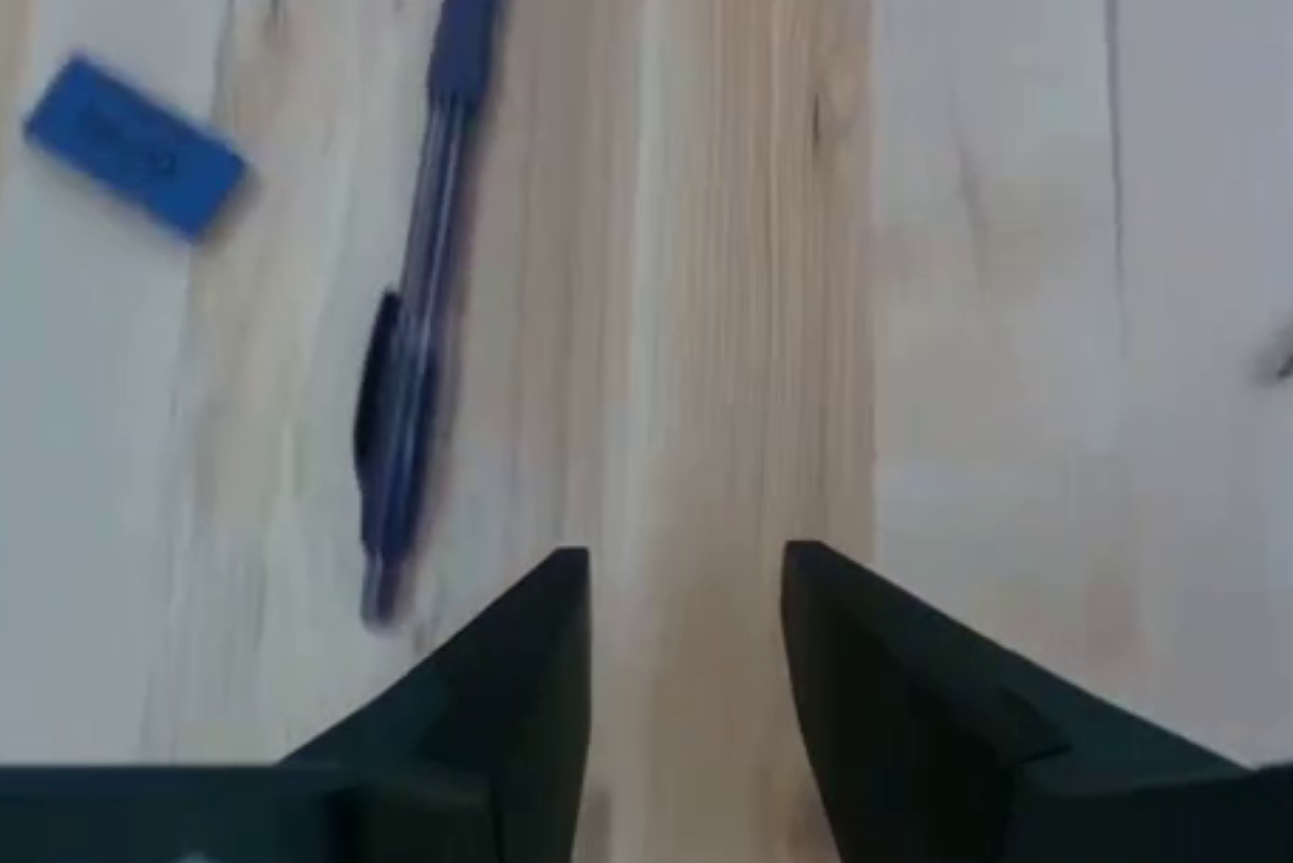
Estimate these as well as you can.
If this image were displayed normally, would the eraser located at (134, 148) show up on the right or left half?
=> left
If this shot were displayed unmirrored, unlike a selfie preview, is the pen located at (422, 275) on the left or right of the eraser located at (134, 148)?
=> right
